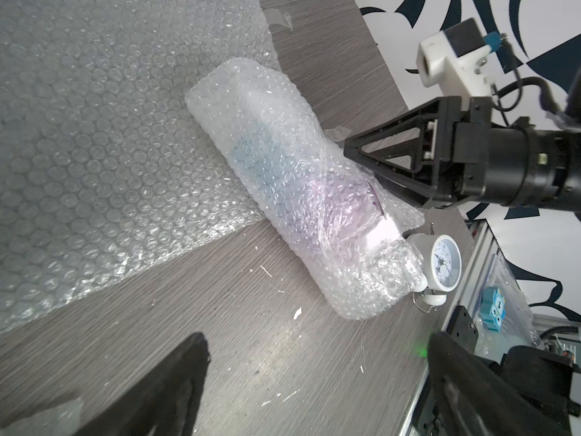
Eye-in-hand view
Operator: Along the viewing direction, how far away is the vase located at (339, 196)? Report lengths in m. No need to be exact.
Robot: 0.19 m
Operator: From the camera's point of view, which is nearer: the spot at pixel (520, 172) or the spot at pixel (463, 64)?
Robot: the spot at pixel (520, 172)
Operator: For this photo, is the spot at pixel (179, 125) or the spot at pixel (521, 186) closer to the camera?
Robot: the spot at pixel (521, 186)
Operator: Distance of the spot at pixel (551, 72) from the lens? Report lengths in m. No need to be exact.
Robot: 0.32 m
